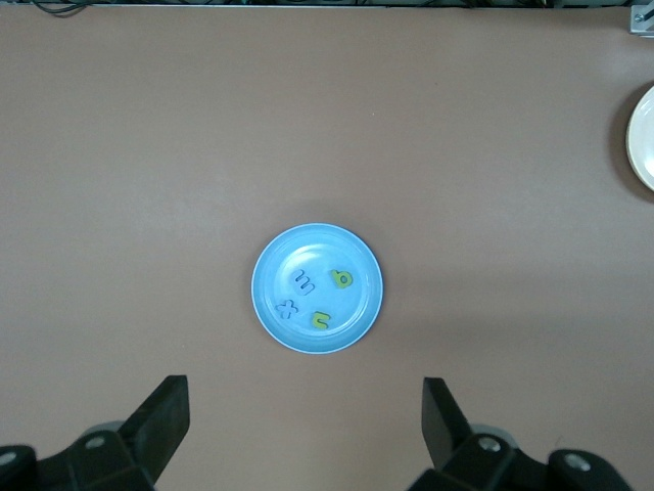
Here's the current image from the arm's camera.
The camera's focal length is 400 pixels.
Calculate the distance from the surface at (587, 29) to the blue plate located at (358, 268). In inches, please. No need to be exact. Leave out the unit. 21
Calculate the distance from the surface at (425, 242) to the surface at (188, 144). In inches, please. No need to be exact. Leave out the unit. 16
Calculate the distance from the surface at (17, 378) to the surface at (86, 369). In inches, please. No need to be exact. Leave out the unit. 4
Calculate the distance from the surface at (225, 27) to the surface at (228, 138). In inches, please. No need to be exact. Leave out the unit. 7
